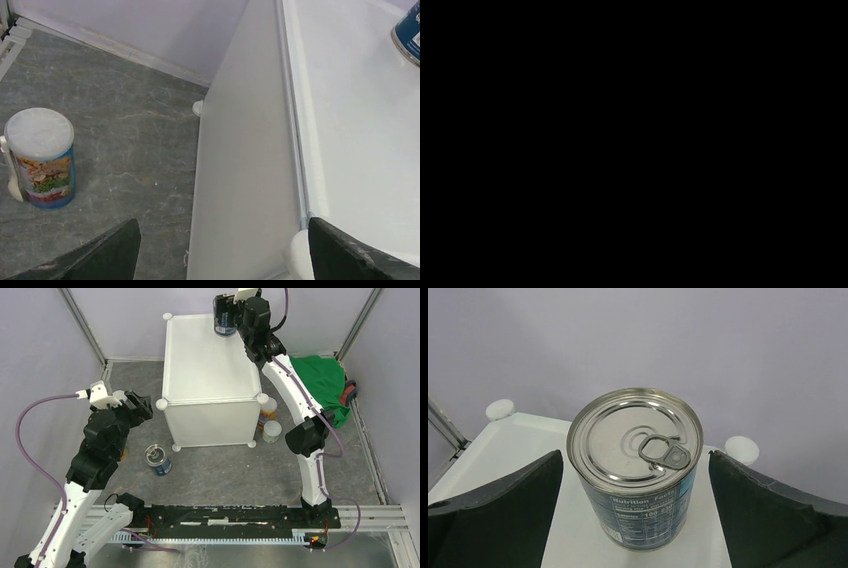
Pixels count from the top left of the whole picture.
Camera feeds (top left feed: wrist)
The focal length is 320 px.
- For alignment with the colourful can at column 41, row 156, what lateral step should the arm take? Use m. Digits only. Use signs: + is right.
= -0.195
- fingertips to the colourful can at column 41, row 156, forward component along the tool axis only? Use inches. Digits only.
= 6.2
